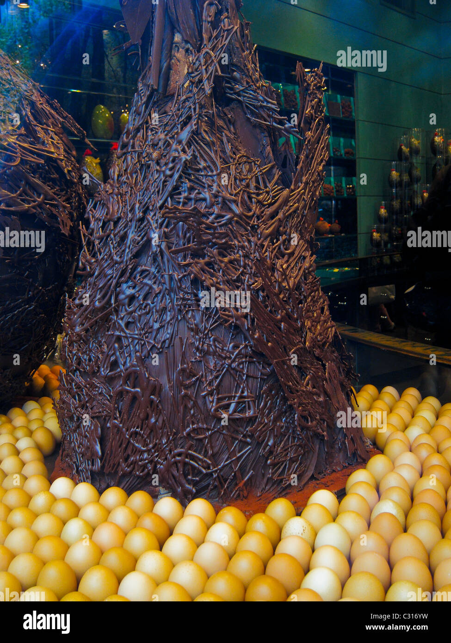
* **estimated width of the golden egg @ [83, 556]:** 4.3 cm
